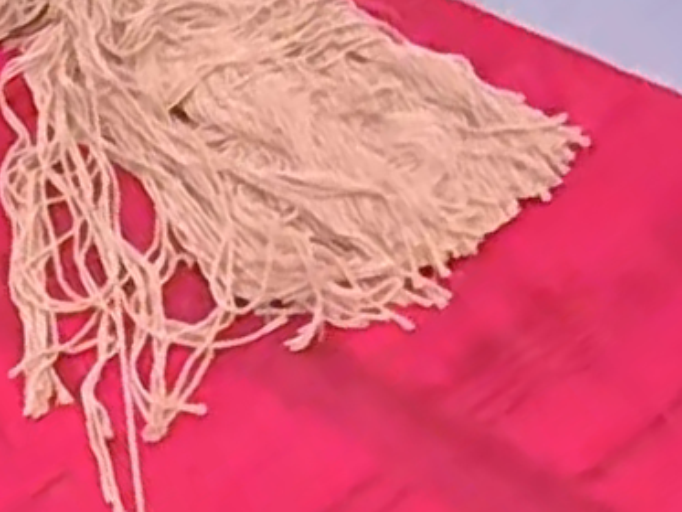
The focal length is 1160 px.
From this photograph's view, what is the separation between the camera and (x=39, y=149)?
0.551 meters

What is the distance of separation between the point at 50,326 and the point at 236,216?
95 mm

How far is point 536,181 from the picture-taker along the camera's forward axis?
52.9 centimetres

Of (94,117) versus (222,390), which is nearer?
(222,390)

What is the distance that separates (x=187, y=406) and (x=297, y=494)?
56mm

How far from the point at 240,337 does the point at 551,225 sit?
0.145m

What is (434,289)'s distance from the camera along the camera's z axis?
497 millimetres

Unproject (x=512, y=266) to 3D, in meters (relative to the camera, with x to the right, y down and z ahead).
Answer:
(0.071, 0.004, 0.512)

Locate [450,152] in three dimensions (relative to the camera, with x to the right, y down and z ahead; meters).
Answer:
(0.047, -0.046, 0.530)

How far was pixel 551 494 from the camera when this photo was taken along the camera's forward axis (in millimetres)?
452

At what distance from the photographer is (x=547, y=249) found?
0.519m

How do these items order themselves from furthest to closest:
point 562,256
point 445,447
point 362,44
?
point 362,44
point 562,256
point 445,447

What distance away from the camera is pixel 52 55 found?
0.579 m

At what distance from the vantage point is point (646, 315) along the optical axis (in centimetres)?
50.2

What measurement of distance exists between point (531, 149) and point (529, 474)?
0.151m

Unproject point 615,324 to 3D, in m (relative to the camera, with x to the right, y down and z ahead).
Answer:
(0.110, 0.028, 0.500)

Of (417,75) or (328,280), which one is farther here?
(417,75)

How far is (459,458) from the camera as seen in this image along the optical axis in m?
0.459

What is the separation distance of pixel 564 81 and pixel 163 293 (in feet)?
0.718

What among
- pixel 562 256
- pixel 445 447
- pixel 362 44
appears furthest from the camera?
pixel 362 44

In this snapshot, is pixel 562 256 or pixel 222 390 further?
pixel 562 256

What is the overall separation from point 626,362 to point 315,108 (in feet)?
0.575

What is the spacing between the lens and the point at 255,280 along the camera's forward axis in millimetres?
492
